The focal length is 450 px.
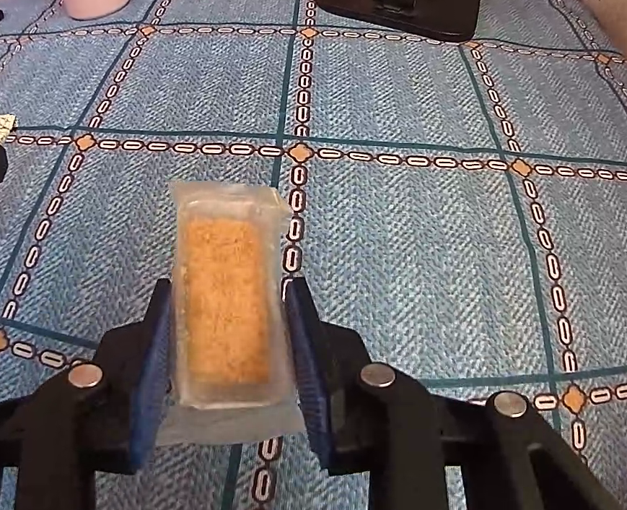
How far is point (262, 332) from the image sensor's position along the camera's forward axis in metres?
0.117

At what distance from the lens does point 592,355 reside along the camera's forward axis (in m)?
0.170

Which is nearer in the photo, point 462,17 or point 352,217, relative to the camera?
point 352,217

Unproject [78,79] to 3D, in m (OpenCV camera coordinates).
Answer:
(-0.163, -0.121, 0.261)

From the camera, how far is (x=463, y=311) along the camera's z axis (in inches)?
7.19

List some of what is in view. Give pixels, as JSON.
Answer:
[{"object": "clear-wrapped orange cracker bar", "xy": [224, 294]}]

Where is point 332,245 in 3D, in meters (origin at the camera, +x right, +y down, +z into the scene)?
(0.008, -0.004, 0.200)

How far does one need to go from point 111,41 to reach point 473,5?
307mm

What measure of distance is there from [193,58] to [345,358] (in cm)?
25.7

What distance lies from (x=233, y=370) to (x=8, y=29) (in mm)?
411

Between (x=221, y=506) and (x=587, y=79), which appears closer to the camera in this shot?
(x=221, y=506)

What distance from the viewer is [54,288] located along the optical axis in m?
0.180

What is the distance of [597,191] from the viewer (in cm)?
22.1

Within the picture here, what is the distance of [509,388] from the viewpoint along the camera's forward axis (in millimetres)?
165

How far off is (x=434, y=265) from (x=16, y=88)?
30.6 centimetres

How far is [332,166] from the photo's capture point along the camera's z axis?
22.5cm

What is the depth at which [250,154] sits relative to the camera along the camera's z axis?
0.747 feet
